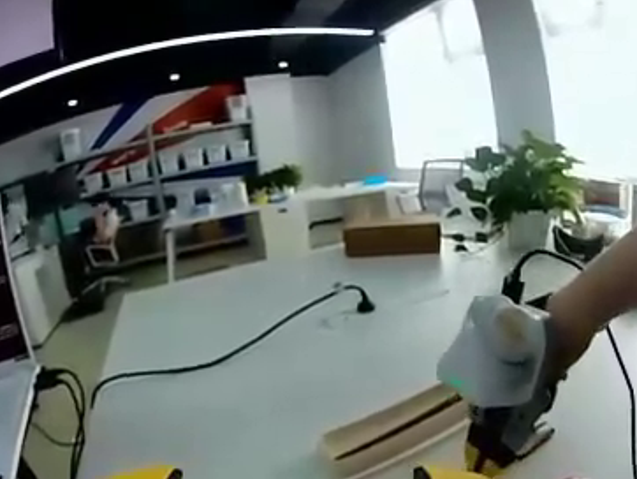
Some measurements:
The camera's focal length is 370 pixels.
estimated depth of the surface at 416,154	427.8 centimetres
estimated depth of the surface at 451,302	73.8 centimetres
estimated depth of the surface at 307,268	111.5 centimetres
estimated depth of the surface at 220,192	369.0 centimetres
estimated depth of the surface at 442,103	368.4 centimetres
